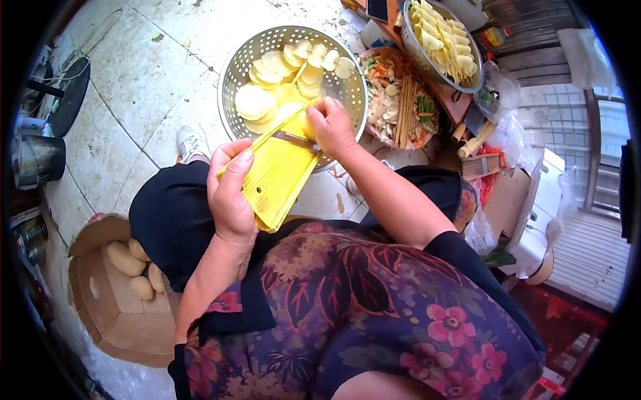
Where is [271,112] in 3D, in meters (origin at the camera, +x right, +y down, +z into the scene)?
(-0.114, -0.176, 0.422)

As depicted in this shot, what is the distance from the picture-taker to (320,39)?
38.4cm

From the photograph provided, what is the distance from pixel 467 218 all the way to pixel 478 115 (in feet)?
1.790

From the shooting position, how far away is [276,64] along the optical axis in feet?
1.273

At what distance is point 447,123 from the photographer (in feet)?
2.422

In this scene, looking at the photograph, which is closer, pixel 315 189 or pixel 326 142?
pixel 326 142

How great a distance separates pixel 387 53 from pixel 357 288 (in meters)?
0.743

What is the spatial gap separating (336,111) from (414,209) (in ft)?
0.694

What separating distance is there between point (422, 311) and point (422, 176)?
1.218 ft

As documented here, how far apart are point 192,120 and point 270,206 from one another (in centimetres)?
58.5

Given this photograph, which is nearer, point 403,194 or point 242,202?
point 242,202

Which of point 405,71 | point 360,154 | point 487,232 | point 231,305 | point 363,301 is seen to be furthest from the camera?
point 487,232

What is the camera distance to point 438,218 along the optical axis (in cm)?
26.6

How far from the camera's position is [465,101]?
0.603 m

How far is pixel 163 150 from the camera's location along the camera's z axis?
56.7cm

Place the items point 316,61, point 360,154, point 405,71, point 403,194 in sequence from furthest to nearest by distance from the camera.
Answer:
point 405,71 → point 316,61 → point 360,154 → point 403,194

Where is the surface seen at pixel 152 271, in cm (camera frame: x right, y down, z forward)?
(-54.9, 25.5, 45.3)

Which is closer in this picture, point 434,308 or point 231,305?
point 434,308

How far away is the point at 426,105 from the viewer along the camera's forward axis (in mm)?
606

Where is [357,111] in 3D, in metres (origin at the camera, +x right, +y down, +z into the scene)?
(0.085, -0.198, 0.476)

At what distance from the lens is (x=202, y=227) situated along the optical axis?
0.228 metres

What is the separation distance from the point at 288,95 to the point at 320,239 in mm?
355

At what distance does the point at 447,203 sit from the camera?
354 millimetres
